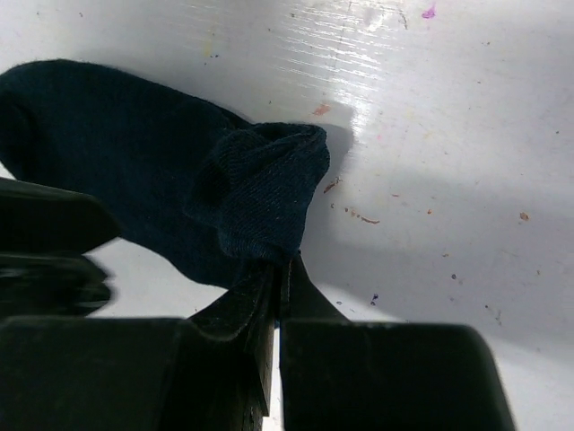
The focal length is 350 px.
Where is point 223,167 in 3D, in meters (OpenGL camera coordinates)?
(-0.024, 0.015, -0.118)

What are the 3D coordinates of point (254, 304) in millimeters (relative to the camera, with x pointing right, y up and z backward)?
(-10, -23, -88)

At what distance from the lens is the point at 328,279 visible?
0.150 m

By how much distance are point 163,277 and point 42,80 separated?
0.109 m

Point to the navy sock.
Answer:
(117, 135)

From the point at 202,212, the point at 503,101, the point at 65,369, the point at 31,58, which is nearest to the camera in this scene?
the point at 65,369

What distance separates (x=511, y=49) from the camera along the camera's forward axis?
93 millimetres

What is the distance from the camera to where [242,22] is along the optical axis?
0.117 meters

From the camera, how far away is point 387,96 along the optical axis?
0.361 feet

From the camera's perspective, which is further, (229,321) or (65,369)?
(229,321)

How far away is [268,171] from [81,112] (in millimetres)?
97

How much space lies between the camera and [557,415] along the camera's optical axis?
0.448 ft

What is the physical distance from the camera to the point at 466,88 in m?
0.101

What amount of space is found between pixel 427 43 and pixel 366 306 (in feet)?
0.331

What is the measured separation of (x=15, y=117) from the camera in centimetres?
15.6

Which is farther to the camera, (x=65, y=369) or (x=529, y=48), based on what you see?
(x=529, y=48)

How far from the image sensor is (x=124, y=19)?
133 mm

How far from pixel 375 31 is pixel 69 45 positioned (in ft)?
0.424
